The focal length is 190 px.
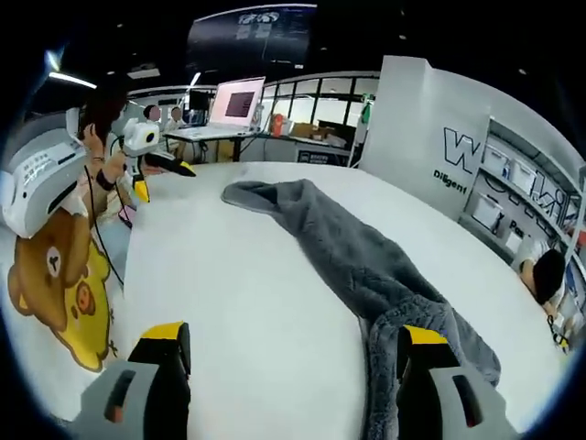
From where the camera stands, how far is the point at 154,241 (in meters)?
0.26

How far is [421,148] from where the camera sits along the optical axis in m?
1.91

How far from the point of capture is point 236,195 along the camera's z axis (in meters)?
0.42

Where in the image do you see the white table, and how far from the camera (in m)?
(238, 302), 0.207 m

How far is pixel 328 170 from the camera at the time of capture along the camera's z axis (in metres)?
0.92

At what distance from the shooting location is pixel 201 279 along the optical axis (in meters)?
0.22

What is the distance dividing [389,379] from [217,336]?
171 millimetres

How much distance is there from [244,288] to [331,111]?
435.1 cm

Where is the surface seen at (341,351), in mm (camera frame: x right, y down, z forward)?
(49, 122, 173)

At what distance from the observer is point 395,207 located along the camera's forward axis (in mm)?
626

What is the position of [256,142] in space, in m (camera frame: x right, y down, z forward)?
(-0.416, -1.036, 1.942)

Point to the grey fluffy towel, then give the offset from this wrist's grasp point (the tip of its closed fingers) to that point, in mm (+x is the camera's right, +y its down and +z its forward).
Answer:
(366, 266), offset (86, -14, 117)

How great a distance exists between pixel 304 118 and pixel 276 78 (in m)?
1.80

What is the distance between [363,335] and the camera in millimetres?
193

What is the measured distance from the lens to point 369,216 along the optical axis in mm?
494

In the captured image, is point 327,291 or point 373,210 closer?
point 327,291

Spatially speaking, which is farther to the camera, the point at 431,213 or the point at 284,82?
the point at 284,82

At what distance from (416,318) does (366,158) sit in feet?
9.34

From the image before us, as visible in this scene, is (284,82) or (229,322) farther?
(284,82)
